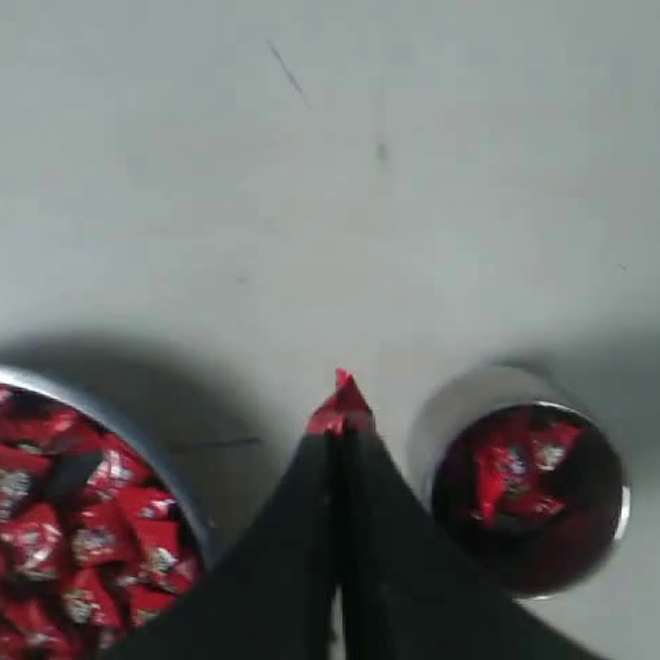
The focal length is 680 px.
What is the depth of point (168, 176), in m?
0.299
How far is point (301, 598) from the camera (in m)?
0.069
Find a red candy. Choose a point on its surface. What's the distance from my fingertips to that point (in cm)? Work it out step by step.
Where the fingertips would meet: at (340, 481), depth ~ 12.0 cm
Red candy: at (36, 539), depth ~ 28.6 cm
Forward = object depth - fingertip depth = 28.6 - 12.0 = 16.6 cm
Right of the fingertips ~ -12.8 cm
Down from the fingertips ~ 6.8 cm
Total distance = sqrt(forward**2 + right**2 + down**2) = sqrt(16.6**2 + (-12.8)**2 + 6.8**2) = 22.0 cm
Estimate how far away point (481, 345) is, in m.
0.297
